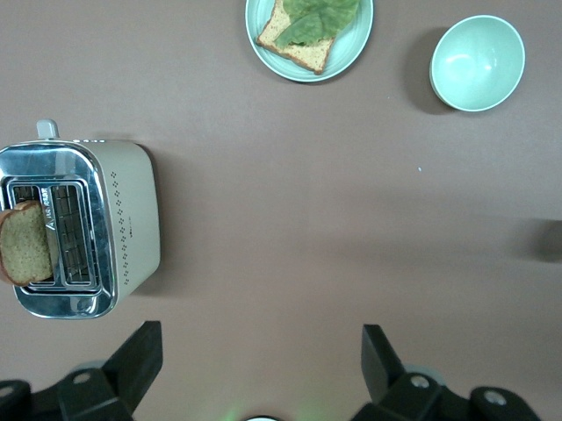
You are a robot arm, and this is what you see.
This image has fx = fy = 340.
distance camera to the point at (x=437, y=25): 54 cm
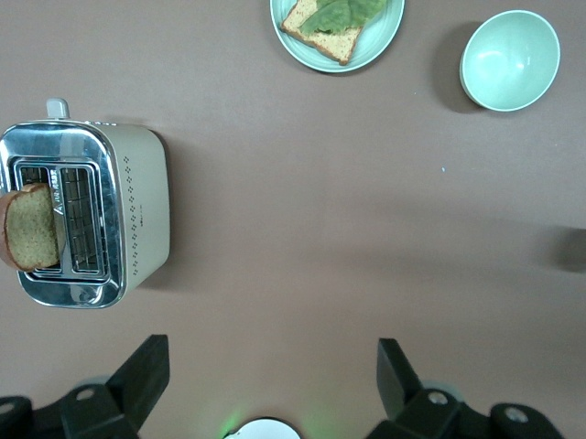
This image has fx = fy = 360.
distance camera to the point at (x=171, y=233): 64 cm
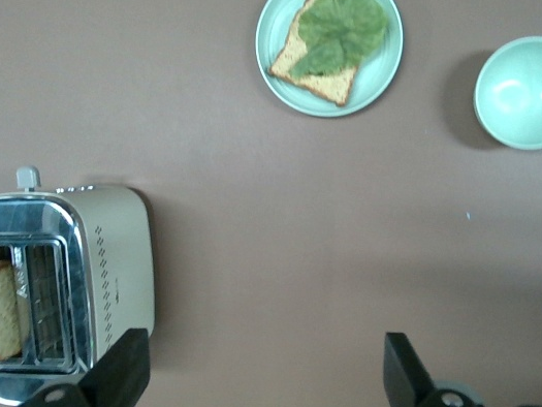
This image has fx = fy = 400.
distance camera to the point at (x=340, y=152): 57 cm
